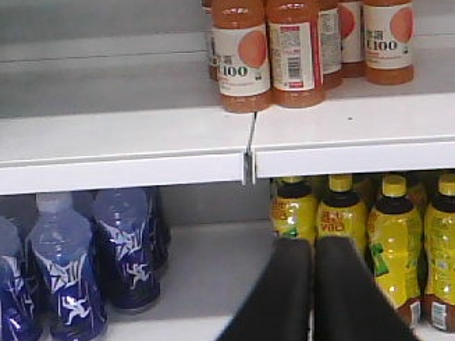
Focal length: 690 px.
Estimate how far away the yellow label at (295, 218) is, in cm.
93.1
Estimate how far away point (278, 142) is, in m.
0.745
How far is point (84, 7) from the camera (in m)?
1.023
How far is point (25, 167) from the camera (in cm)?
72.7
